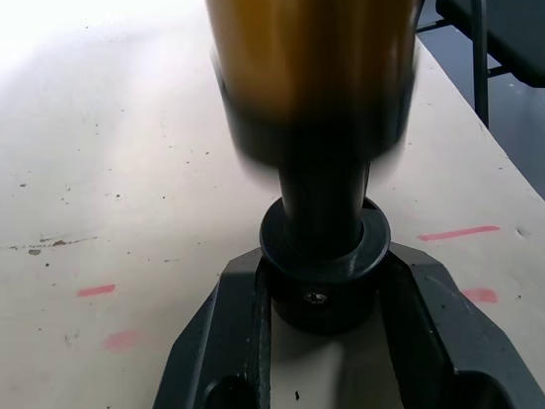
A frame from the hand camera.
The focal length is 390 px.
<question>In this photo, does the spot at (25, 277) lie less than 10in from the point the shot was taken from?</question>
<answer>yes</answer>
<question>Tell me the depth offset from the spot at (402, 122) to the spot at (441, 145). Answer in a sentence.</question>
<answer>My estimate is 3.0in.</answer>
<question>How far does the spot at (24, 374) lie from the point of view of this shot? Answer in a sentence.</question>
<answer>It's 3.9in away.</answer>
<question>The spot at (53, 193) and the spot at (250, 325): which of them is farther from the lens? Answer in a sentence.</question>
<answer>The spot at (53, 193) lies farther out.</answer>
<question>Not the pixel distance, the real one: how far is the spot at (25, 277) from the spot at (250, 325)? Tell me briefly.</question>
<answer>Estimated: 3.7in.</answer>
<question>Distance of the spot at (445, 277) from the lens? Tell me briefly.</question>
<answer>Roughly 2.9in.</answer>
<question>How distant is the spot at (24, 374) from the spot at (53, 193)? Answer in a sentence.</question>
<answer>I'd say 2.8in.</answer>
<question>Kindly provide the distance between the spot at (402, 122) and the spot at (441, 145). Tell me briefly.</question>
<answer>Just about 3.4in.</answer>
